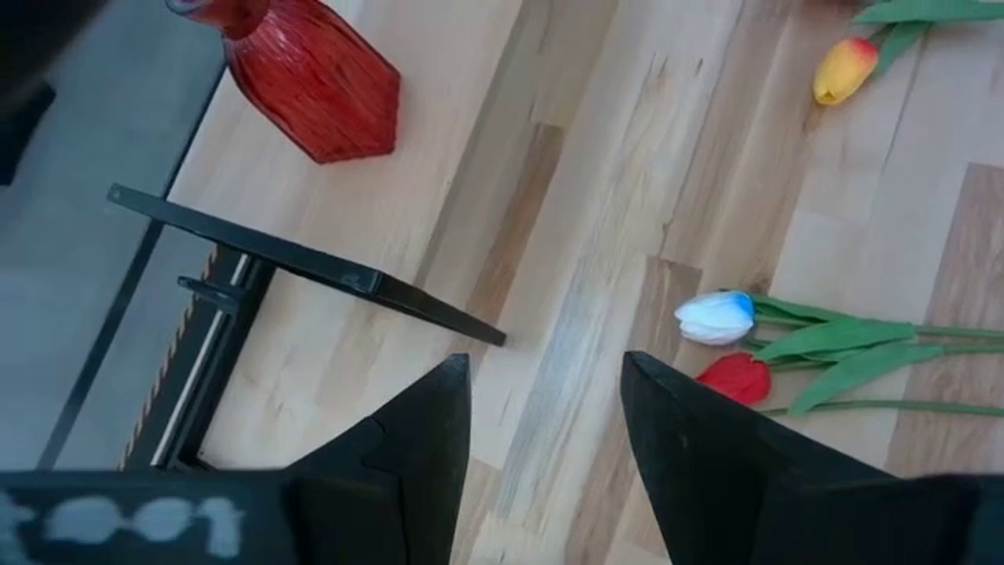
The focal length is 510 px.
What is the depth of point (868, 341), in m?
0.308
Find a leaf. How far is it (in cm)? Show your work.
Pixel: (880, 360)
Edge pixels: (795, 398), (923, 343)
Size in pixels = sqrt((923 - 795)^2 + (398 - 343)^2) = 139 px
Actual size: about 8.3 cm
Depth = focal length * actual size / size in pixels = 510 * 8.3 / 139 = 30.5 cm
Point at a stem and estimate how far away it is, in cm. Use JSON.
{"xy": [852, 405], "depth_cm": 31.0}
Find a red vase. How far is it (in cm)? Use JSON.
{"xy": [319, 80], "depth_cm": 23.8}
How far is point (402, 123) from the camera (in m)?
0.281
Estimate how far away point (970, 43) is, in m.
0.338
